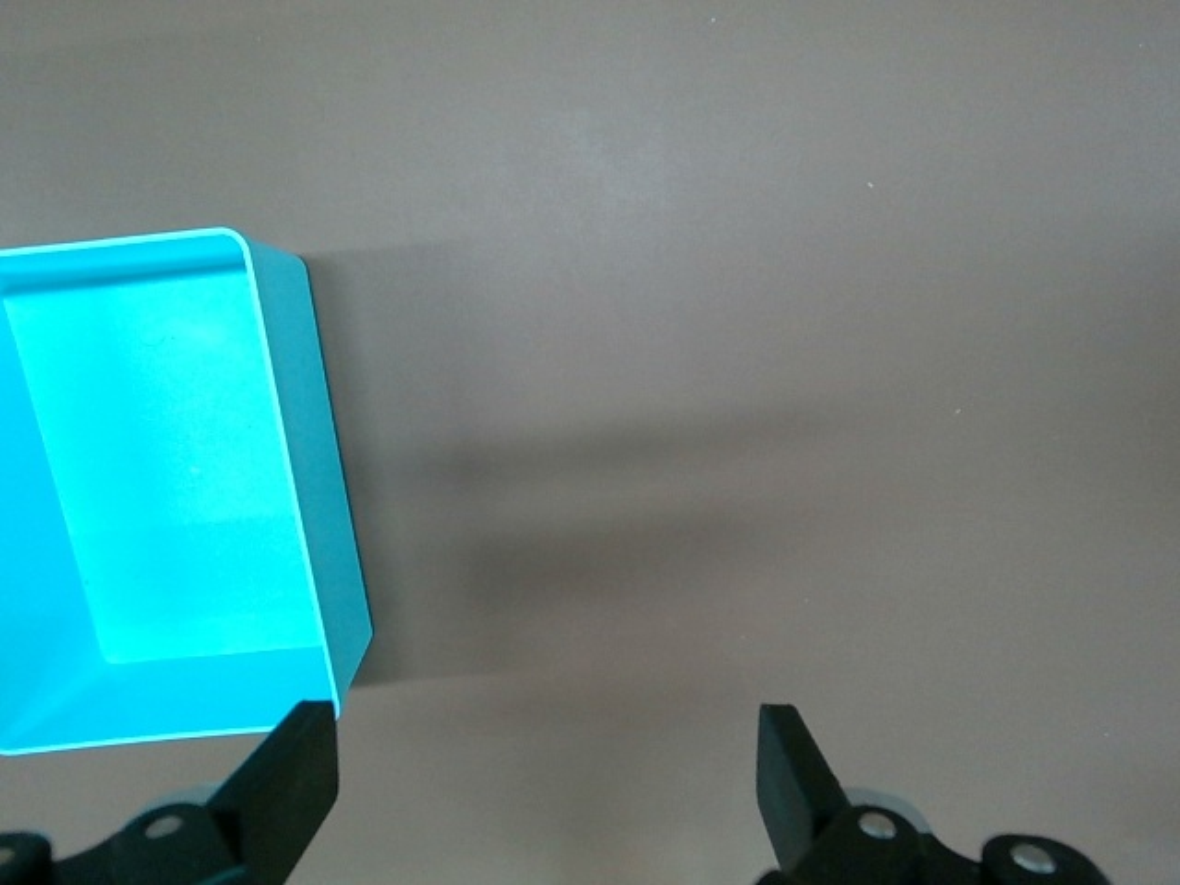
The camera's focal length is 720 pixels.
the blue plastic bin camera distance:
0.554 m
